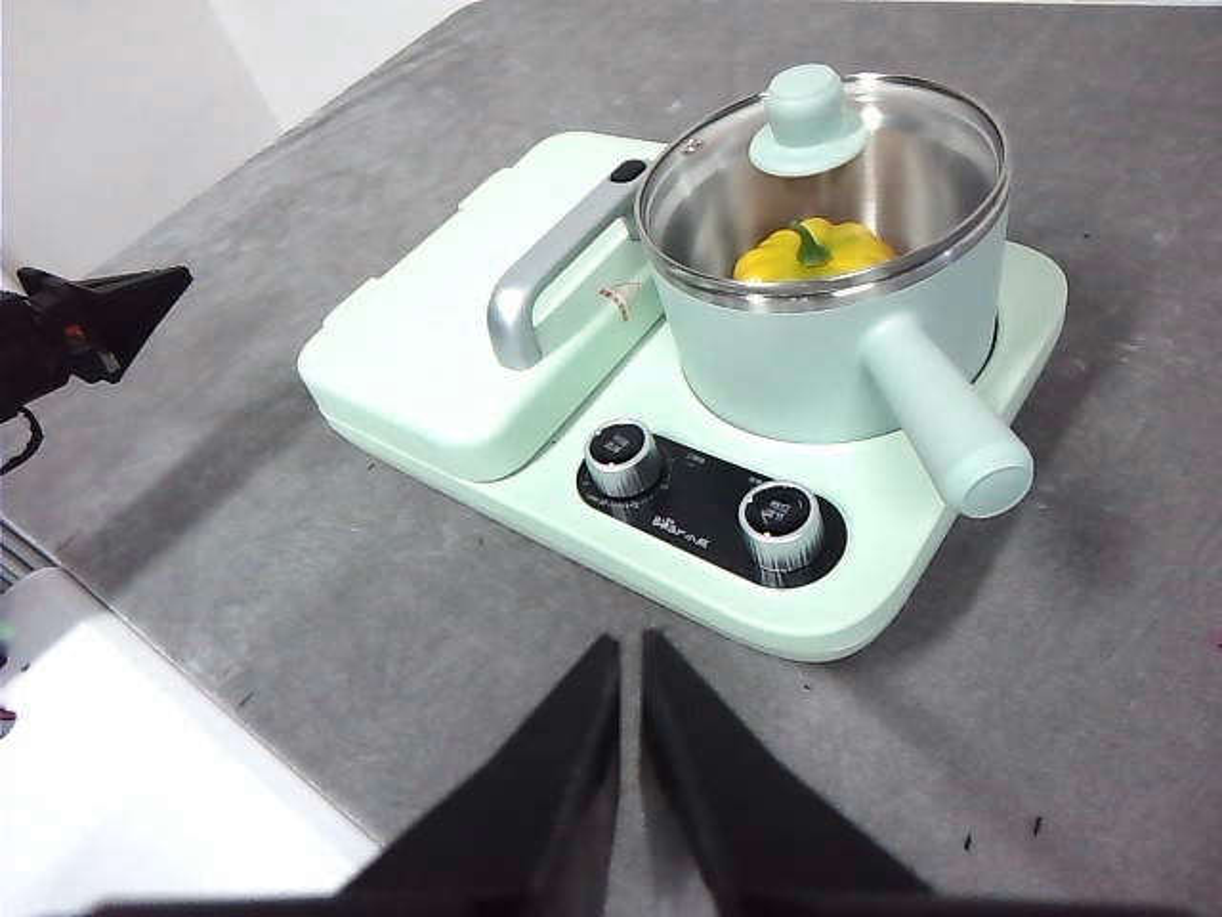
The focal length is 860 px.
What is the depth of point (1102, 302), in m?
0.48
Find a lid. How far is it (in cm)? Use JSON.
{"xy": [927, 172], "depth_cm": 38.9}
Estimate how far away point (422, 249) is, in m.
0.53
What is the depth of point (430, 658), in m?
0.43
